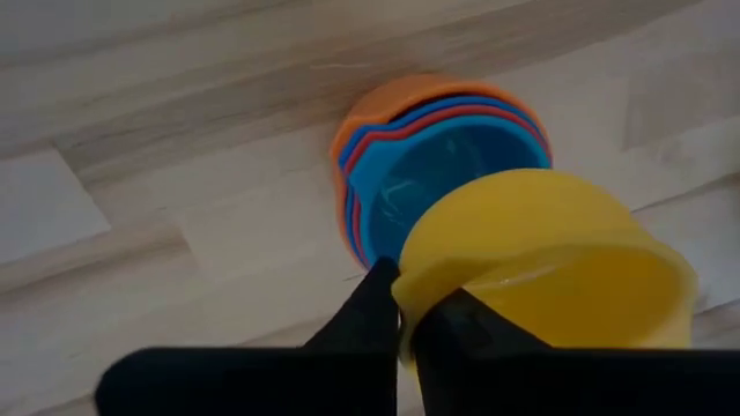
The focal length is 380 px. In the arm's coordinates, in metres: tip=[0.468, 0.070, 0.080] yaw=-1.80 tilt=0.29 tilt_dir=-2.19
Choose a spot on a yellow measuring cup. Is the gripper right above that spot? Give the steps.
Yellow measuring cup: pixel (527, 238)
Going straight down, the gripper lands at: (384, 239)
Gap right in the image ≈ 0.020 m
Gap up in the image ≈ 0.022 m
Image right, in the arm's axes = (cos(yaw), sin(yaw)) = (cos(-1.80), sin(-1.80)) = (-0.227, -0.974)
Image up, in the arm's axes = (-sin(yaw), cos(yaw)) = (0.974, -0.227)
Move = gap right × image right + gap up × image up = 0.020 × (-0.227, -0.974) + 0.022 × (0.974, -0.227) = (0.017, -0.024) m
New position = tip + move = (0.468, 0.070) + (0.017, -0.024) = (0.485, 0.046) m
Length of the move = √(0.017² + (-0.024)²) = 0.029 m
Lined up (within 0.02 m)? 0.029 ≥ 0.02, so no
